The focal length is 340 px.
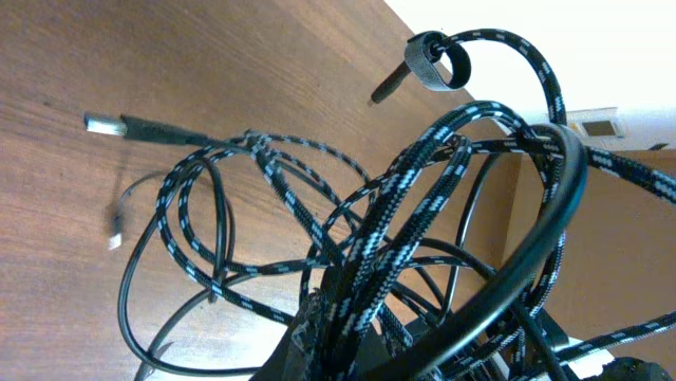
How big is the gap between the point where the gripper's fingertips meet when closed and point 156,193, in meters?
0.351

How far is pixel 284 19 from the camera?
0.477 meters

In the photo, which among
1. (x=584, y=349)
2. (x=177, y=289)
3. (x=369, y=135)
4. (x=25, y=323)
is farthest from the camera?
(x=369, y=135)

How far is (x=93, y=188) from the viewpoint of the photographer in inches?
13.43

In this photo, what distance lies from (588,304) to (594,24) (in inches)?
25.81

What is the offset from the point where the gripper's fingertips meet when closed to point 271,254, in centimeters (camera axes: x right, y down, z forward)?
(-9.3, 5.5, 38.8)

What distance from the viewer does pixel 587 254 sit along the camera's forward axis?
87.2 cm

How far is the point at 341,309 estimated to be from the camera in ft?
0.247

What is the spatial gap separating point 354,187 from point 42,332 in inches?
16.82

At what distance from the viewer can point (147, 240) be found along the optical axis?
0.368m

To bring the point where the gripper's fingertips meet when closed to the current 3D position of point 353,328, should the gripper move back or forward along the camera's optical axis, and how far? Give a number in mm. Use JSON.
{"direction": "back", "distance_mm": 22}

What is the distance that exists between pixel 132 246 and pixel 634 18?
74.4 cm

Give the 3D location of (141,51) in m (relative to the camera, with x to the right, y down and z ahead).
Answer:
(-0.211, -0.149, 0.362)

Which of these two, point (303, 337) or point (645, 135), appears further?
point (645, 135)

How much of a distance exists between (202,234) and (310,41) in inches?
12.37

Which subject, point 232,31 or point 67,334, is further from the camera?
point 232,31

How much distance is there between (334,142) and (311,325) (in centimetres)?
48.8

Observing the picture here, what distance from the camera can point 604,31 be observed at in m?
0.541

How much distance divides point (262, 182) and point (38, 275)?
24.9 centimetres

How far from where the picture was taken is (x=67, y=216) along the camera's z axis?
1.076 ft

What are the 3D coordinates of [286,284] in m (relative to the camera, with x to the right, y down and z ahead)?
(-0.077, 0.136, 0.503)

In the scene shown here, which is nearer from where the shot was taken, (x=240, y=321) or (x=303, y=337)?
(x=303, y=337)

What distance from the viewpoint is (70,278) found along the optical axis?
0.332 m

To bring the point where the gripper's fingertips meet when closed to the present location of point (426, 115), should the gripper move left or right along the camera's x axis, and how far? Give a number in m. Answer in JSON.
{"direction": "right", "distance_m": 0.183}

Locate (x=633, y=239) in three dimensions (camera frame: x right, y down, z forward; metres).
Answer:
(0.711, 0.117, 0.819)

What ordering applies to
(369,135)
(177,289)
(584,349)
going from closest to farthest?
(584,349) → (177,289) → (369,135)

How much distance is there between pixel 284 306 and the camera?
50.2cm
